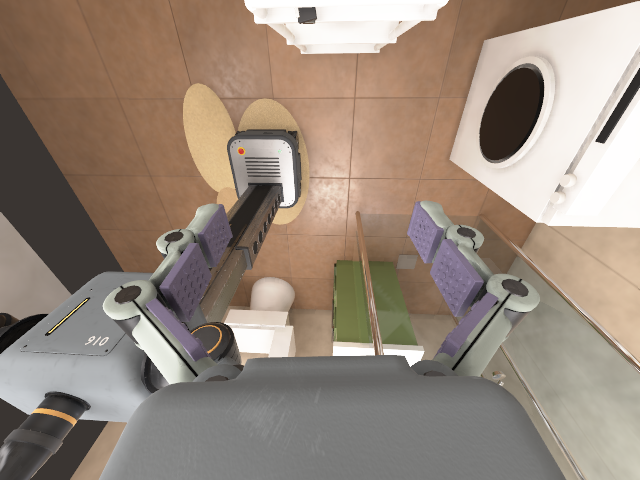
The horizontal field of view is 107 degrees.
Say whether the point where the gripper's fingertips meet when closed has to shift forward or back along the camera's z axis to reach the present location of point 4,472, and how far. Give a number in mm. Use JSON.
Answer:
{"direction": "forward", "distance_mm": 172}

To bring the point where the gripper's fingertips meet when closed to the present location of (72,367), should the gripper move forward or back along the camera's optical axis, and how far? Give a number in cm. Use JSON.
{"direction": "forward", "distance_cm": 24.1}

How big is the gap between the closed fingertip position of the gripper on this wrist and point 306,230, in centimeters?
185.9

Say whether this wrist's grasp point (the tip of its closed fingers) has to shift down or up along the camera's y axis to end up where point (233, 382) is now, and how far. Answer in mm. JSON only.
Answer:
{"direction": "down", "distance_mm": 42}

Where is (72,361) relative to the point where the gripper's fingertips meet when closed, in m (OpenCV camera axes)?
(-0.399, 0.209, 0.244)

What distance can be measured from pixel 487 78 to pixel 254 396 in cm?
169.8

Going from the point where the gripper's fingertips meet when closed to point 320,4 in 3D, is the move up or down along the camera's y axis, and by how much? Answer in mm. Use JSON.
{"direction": "up", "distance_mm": 458}

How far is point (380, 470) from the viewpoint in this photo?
3.7 centimetres

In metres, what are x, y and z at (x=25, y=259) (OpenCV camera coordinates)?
(-2.780, 0.184, 2.246)

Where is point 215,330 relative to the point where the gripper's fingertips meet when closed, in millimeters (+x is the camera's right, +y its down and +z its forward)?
(-189, 176, 290)

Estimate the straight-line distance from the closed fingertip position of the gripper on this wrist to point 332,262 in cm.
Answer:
204.7

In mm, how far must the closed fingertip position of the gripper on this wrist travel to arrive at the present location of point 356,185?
1676

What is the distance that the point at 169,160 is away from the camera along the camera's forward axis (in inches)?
67.89

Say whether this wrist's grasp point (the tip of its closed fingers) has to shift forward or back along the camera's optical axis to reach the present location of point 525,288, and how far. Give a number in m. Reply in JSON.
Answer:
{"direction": "back", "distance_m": 0.058}

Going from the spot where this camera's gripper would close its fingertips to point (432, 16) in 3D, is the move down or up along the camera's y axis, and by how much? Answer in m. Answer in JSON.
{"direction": "up", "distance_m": 0.494}

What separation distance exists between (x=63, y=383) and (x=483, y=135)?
1.662m

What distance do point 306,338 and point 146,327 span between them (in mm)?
2373

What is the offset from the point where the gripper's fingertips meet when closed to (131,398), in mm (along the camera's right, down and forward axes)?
(-301, 266, 240)

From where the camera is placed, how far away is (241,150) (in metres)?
1.401

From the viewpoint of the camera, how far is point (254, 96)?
146.6 cm
